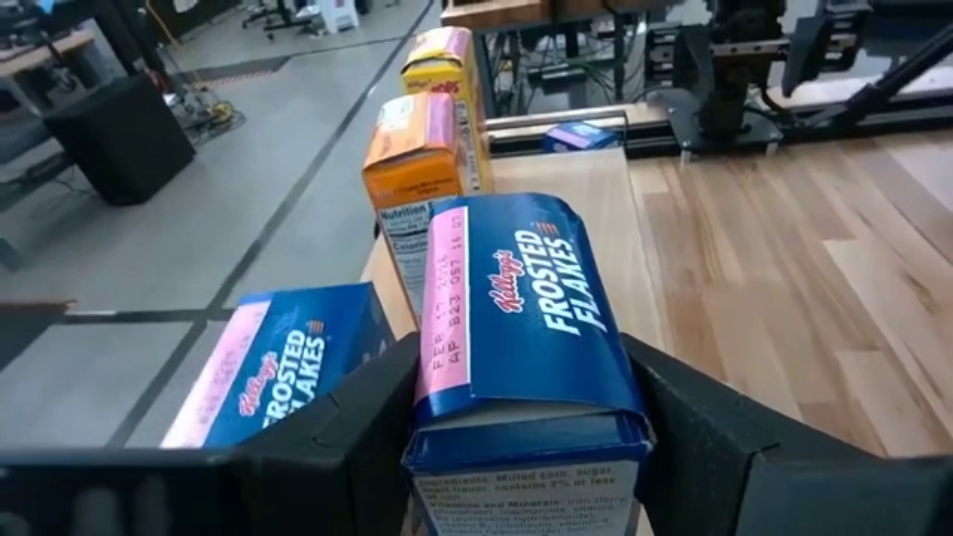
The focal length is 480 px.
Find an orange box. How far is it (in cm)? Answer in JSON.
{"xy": [414, 164], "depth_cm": 20.0}
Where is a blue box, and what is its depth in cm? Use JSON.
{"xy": [303, 334], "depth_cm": 13.2}
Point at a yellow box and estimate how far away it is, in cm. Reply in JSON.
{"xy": [441, 61], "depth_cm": 29.3}
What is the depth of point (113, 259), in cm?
241.5
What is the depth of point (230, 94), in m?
4.132
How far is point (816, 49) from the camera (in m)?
0.422
